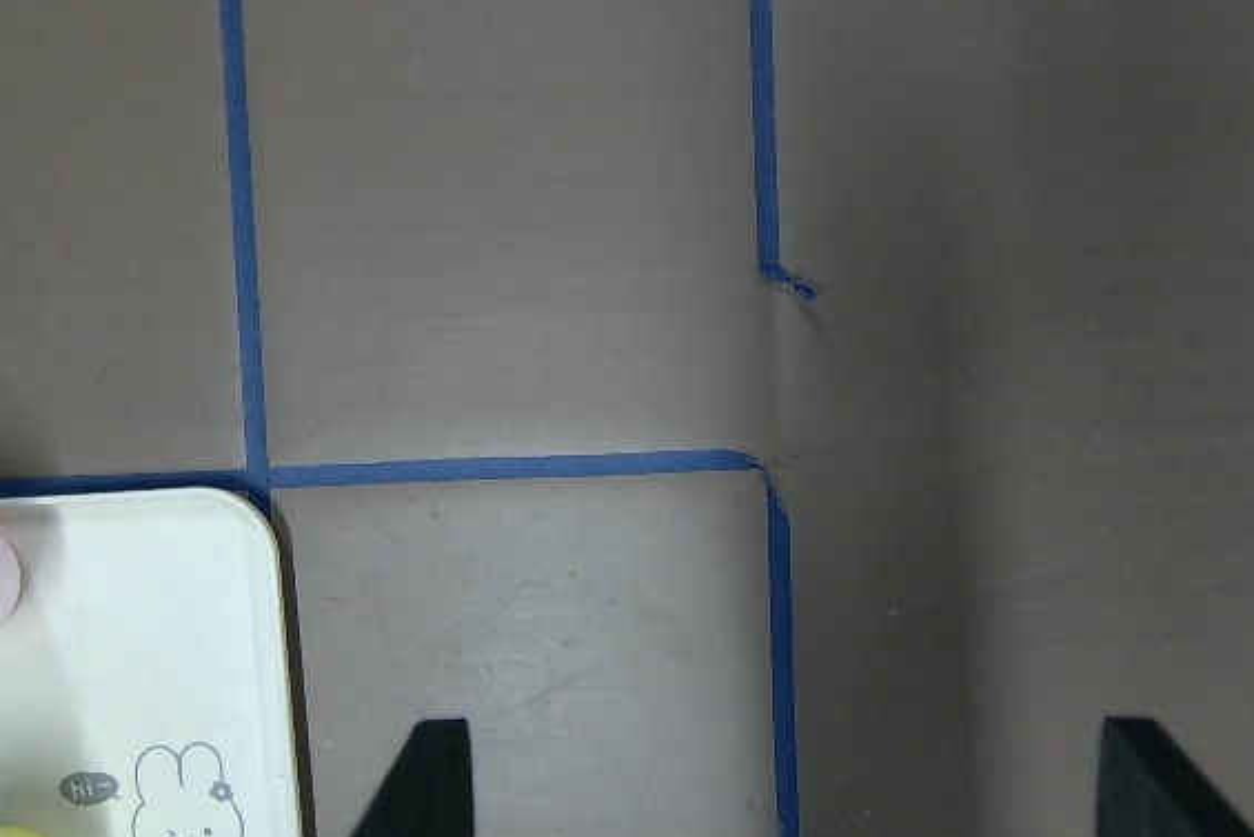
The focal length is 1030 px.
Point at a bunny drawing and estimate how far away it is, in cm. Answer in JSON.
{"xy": [189, 831], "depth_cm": 48.6}
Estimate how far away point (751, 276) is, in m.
0.472
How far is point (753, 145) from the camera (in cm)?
46.9
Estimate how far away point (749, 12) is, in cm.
46.5
